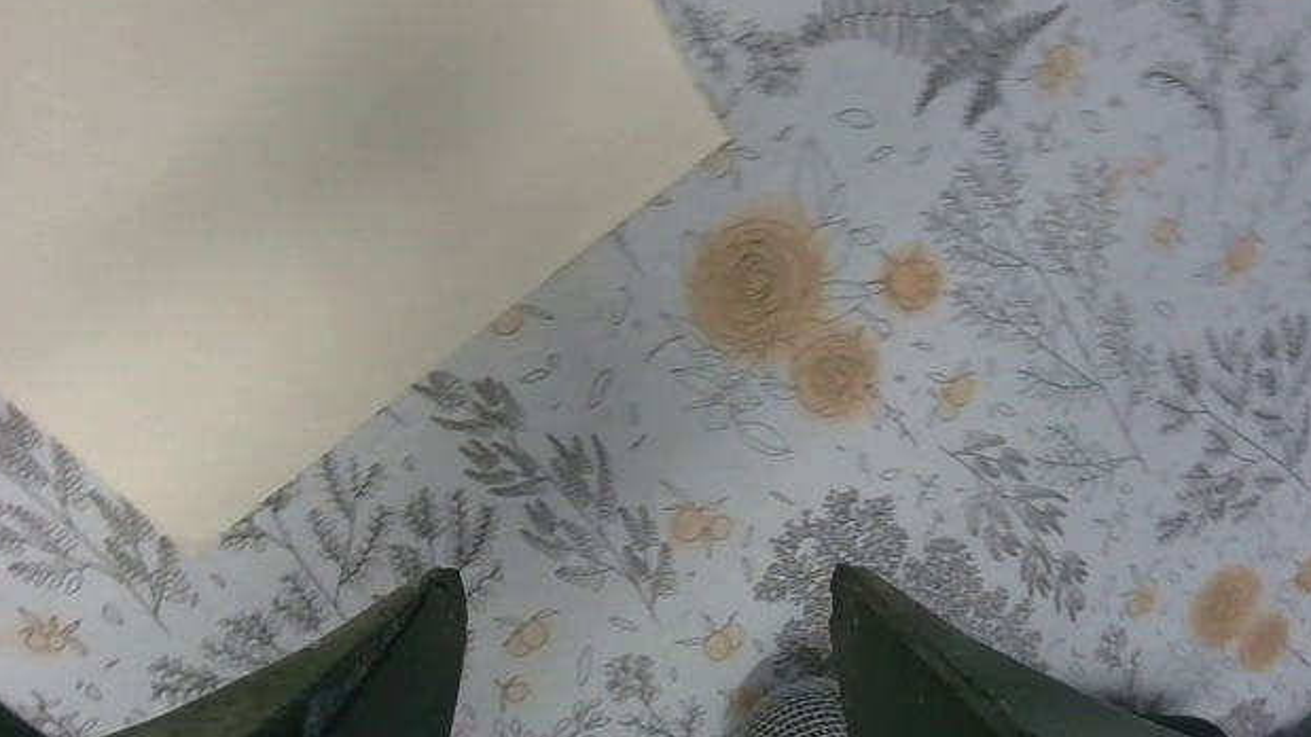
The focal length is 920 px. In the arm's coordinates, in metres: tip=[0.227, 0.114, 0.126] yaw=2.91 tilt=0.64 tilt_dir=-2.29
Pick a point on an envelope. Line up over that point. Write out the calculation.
Envelope: at (202, 178)
Where the gripper would land: (503, 412)
Error right in the picture ≈ -0.071 m
Error up in the picture ≈ 0.064 m
Picture right, in the arm's axes = (cos(yaw), sin(yaw)) = (cos(2.91), sin(2.91)) = (-0.973, 0.230)
Picture up, in the arm's axes = (-sin(yaw), cos(yaw)) = (-0.230, -0.973)
Move = error right * picture right + error up * picture up = -0.071 * (-0.973, 0.230) + 0.064 * (-0.230, -0.973) = (0.054, -0.079) m
Goal = tip + move = (0.227, 0.114) + (0.054, -0.079) = (0.281, 0.035) m
Distance to move = sqrt(0.054^2 + (-0.079)^2) = 0.096 m
Lined up already (within 0.02 m)? 0.096 >= 0.02, so no
